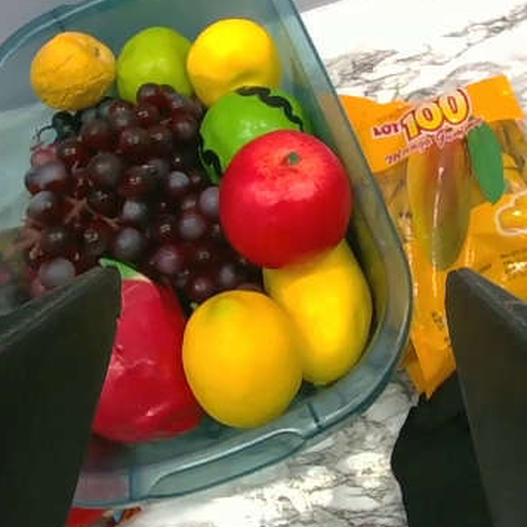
> Which direction in the image should the orange packet at x=474, y=202 move to be in line with the gripper? Pick right or left.
A) right
B) left
B
> Would the gripper fingertips undershoot the orange packet at x=474, y=202 given a forward move of 10 in?
A) Yes
B) No
B
